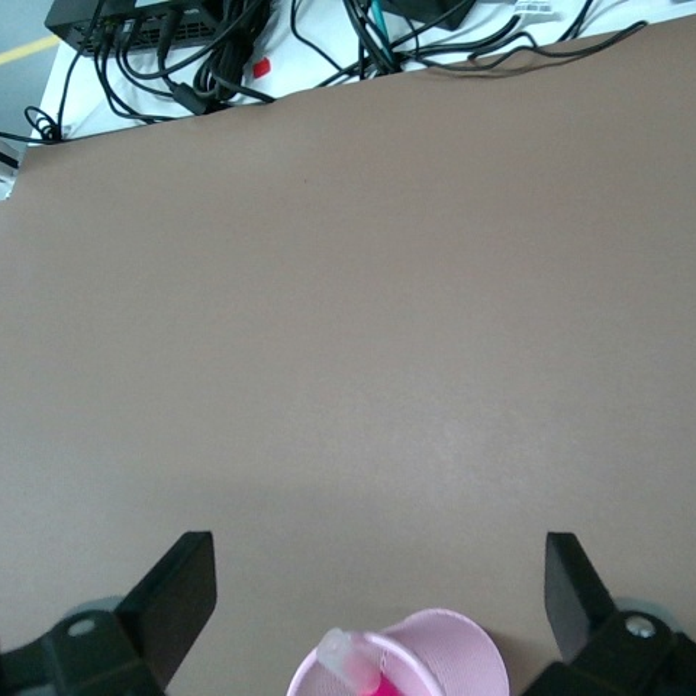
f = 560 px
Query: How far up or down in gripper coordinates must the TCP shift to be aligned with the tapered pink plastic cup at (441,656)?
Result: Down: 9.3 cm
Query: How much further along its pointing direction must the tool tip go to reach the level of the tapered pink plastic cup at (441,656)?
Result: 9.9 cm
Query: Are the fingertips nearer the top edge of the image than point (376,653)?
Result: Yes
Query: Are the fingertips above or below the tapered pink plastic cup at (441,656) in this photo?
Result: Above
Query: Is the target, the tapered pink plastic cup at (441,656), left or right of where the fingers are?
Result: Right
